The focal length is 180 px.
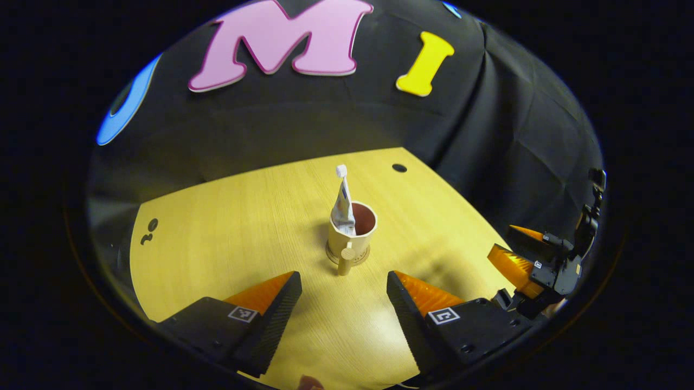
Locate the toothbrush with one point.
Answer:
(340, 179)

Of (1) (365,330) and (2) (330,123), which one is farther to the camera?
(2) (330,123)

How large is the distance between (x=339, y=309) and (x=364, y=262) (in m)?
0.134

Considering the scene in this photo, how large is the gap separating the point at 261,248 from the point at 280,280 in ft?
0.955

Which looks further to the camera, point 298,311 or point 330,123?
point 330,123

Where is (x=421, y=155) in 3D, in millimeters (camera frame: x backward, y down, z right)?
(-749, -237, 358)

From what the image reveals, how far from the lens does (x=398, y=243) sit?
0.402 meters

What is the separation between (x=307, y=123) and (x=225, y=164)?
0.264 m

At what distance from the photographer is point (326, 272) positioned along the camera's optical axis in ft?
1.147

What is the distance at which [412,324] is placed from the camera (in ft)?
0.252

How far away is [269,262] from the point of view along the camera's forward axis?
1.135ft

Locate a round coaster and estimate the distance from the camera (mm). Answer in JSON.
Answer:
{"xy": [362, 258], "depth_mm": 377}

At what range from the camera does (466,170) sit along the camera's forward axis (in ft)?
2.233

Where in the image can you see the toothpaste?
[342, 208]

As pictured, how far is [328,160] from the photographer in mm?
630

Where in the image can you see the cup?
(352,234)

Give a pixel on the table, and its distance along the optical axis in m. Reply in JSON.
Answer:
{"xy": [227, 228], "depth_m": 0.390}

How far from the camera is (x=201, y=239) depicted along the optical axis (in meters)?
0.346

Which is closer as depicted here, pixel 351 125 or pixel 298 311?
pixel 298 311

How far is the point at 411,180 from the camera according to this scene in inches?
23.35

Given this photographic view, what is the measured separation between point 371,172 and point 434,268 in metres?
0.414

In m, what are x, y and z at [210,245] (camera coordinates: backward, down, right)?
(-0.339, 0.141, -0.361)
